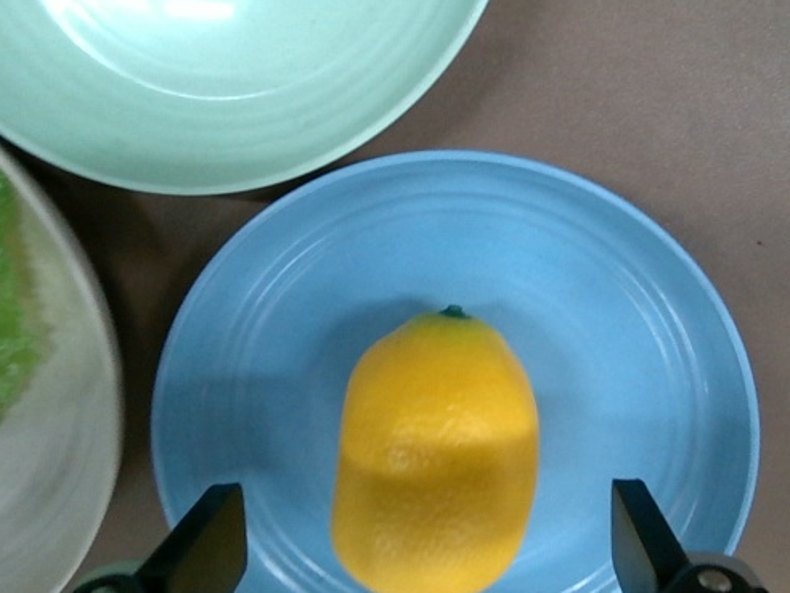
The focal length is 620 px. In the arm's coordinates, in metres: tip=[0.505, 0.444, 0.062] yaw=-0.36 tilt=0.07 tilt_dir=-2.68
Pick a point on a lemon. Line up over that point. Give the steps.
Lemon: at (439, 457)
Where the gripper would land: (428, 492)
Gap right in the picture ≈ 0.003 m
Gap up in the picture ≈ 0.010 m
Picture right, in the arm's axes = (cos(yaw), sin(yaw)) = (cos(-0.36), sin(-0.36)) = (0.936, -0.352)
Picture up, in the arm's axes = (-sin(yaw), cos(yaw)) = (0.352, 0.936)
Move = gap right × picture right + gap up × picture up = 0.003 × (0.936, -0.352) + 0.010 × (0.352, 0.936) = (0.006, 0.008) m
Goal = tip + move = (0.505, 0.444) + (0.006, 0.008) = (0.511, 0.452) m
Length of the move = √(0.006² + 0.008²) = 0.010 m
Already lined up (within 0.02 m)? 0.010 < 0.02, so yes
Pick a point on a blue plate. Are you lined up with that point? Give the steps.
Blue plate: at (620, 331)
Where the gripper would land: (428, 492)
Gap right in the picture ≈ 0.061 m
Gap up in the picture ≈ 0.028 m
Picture right, in the arm's axes = (cos(yaw), sin(yaw)) = (cos(-0.36), sin(-0.36)) = (0.936, -0.352)
Picture up, in the arm's axes = (-sin(yaw), cos(yaw)) = (0.352, 0.936)
Move = gap right × picture right + gap up × picture up = 0.061 × (0.936, -0.352) + 0.028 × (0.352, 0.936) = (0.067, 0.005) m
Goal = tip + move = (0.505, 0.444) + (0.067, 0.005) = (0.572, 0.449) m
Length of the move = √(0.067² + 0.005²) = 0.067 m
Lined up (within 0.02 m)? 0.067 ≥ 0.02, so no
